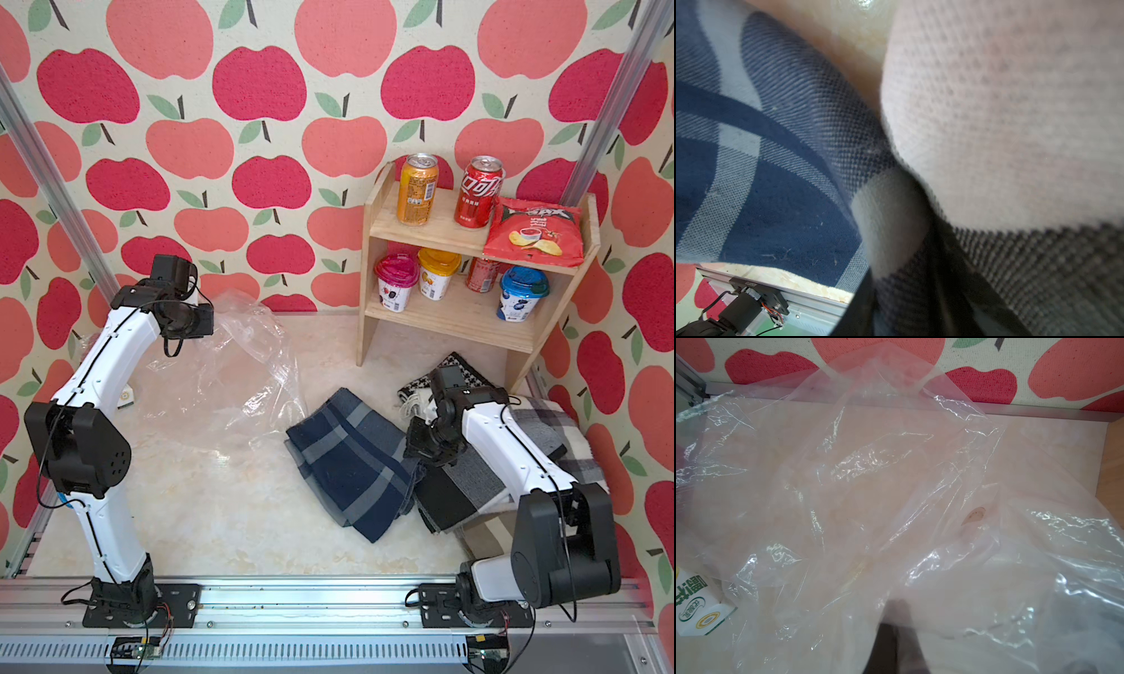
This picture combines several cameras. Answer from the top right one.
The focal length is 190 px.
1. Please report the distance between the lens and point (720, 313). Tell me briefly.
16.0 inches from the camera.
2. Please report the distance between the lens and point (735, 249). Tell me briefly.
6.8 inches from the camera.
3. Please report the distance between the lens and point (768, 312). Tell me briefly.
18.0 inches from the camera.
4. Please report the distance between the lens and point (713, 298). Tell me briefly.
22.9 inches from the camera.
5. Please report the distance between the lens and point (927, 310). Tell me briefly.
2.5 inches from the camera.
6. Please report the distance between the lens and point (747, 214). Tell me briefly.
6.3 inches from the camera.
